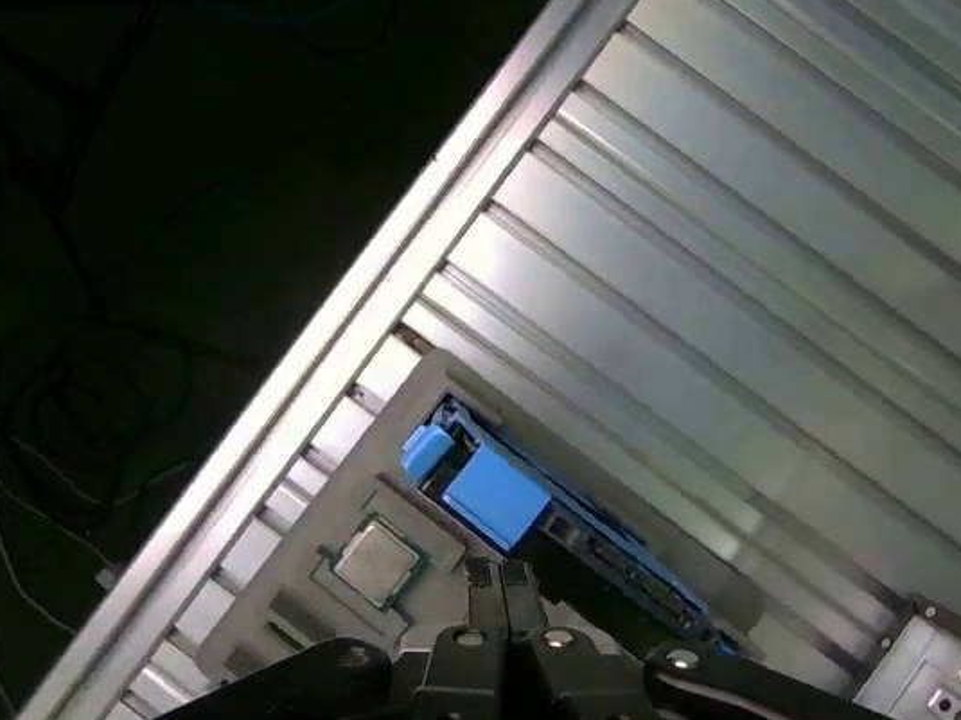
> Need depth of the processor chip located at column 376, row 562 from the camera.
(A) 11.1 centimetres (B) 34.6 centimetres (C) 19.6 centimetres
B
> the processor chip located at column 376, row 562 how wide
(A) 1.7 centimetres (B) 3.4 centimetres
B
